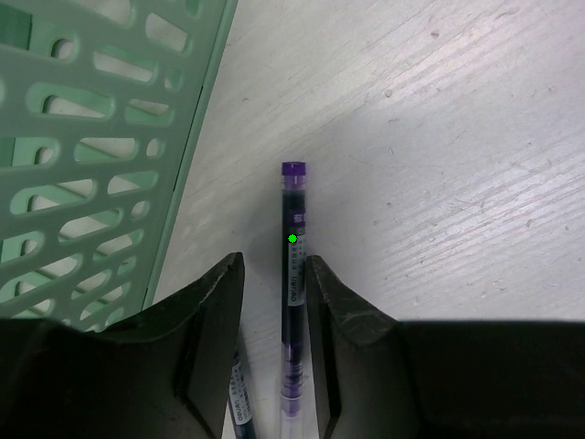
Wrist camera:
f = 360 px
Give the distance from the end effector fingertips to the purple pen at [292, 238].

approx 1.5 centimeters

